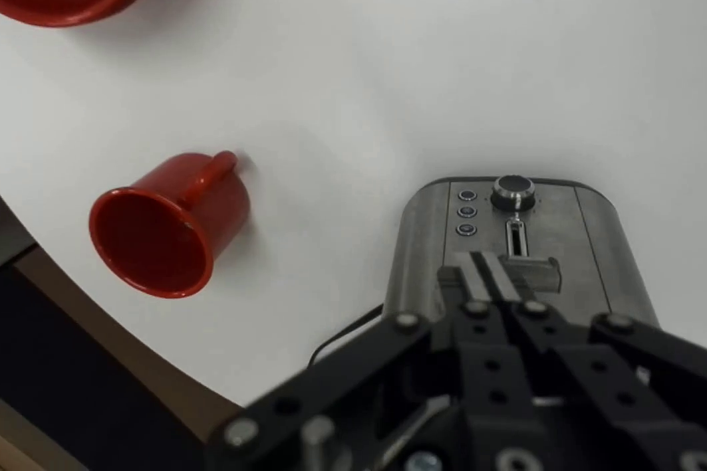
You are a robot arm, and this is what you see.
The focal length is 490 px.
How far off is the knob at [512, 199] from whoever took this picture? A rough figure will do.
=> Looks like 12 inches.
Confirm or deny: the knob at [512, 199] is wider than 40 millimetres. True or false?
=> false
